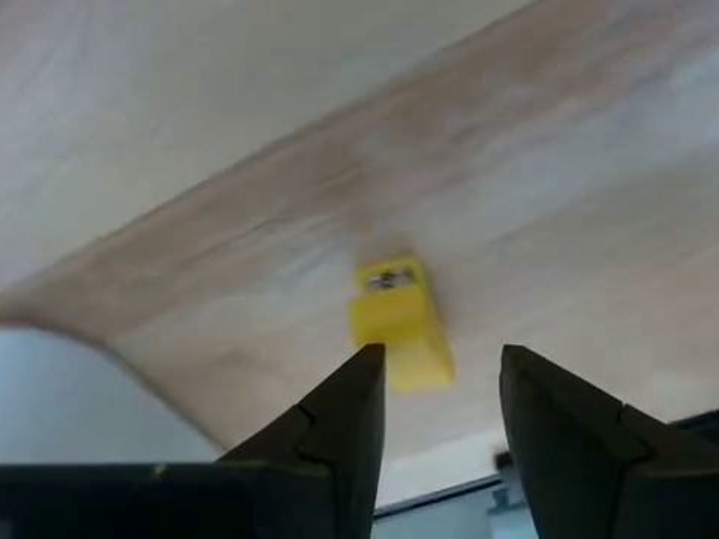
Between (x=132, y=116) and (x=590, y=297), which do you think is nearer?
(x=132, y=116)

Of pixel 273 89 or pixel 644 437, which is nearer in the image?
pixel 644 437

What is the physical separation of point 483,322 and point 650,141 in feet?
0.215

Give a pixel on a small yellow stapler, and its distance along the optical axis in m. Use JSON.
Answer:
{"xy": [400, 319], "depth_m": 0.112}

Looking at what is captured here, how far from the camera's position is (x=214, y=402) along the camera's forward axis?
0.551 ft

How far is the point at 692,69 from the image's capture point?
0.288 feet

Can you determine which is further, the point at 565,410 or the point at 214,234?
the point at 214,234

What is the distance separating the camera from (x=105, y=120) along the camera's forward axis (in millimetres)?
94

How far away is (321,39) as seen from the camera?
8.4cm

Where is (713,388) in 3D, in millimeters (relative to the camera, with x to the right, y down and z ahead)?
(136, 46, 175)

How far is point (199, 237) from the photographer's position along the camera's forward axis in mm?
115

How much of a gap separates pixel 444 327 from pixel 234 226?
67 millimetres

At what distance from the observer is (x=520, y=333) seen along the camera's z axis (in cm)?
14.5

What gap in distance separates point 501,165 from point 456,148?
0.037 feet

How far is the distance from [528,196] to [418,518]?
203 millimetres

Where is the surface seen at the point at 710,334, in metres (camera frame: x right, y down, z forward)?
(0.115, 0.021, 0.149)

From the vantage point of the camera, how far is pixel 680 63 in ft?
0.285

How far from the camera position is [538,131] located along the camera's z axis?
9.7cm
